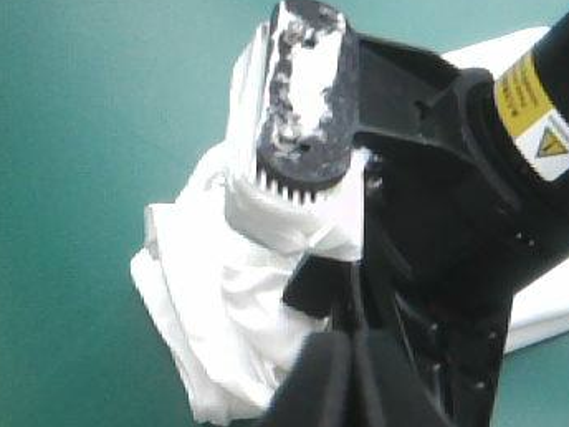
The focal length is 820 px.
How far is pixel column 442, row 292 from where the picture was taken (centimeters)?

Pixel column 442, row 292 sits about 27.7 centimeters away.

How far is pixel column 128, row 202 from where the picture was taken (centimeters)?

Pixel column 128, row 202 sits about 45.9 centimeters away.

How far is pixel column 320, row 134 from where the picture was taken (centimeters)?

Pixel column 320, row 134 sits about 22.6 centimeters away.

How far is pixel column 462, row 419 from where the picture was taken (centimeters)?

Pixel column 462, row 419 sits about 27.0 centimeters away.

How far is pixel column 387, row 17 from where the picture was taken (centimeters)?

Pixel column 387, row 17 sits about 49.0 centimeters away.

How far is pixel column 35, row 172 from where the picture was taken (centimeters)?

Pixel column 35, row 172 sits about 47.1 centimeters away.

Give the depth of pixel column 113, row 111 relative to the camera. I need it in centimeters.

Its depth is about 48.1 centimeters.

